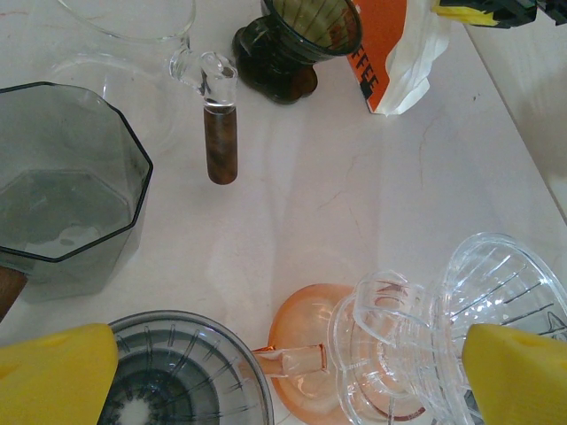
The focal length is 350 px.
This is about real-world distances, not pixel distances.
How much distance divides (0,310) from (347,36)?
324 mm

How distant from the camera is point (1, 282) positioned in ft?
0.46

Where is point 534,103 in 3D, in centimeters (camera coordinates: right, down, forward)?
(45.2, -19.6, 62.1)

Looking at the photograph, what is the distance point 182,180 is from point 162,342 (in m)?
0.14

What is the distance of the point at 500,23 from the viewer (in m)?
0.30

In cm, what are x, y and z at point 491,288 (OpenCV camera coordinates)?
(11.0, 4.0, 18.2)

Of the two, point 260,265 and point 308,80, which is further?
point 308,80

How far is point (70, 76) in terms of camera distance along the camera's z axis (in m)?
0.26

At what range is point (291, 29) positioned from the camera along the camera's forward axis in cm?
27.2

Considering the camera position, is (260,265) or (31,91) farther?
(260,265)

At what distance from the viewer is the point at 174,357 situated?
182 millimetres

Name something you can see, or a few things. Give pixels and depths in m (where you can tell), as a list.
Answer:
- grey dripper [176, 376]: 0.192 m
- clear dripper [399, 342]

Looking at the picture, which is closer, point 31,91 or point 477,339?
point 477,339

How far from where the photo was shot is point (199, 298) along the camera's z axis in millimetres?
251

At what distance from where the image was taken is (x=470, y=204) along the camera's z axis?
45.6cm

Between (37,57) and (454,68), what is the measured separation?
572mm

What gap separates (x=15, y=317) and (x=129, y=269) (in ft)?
0.22

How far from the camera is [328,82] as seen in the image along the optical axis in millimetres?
403
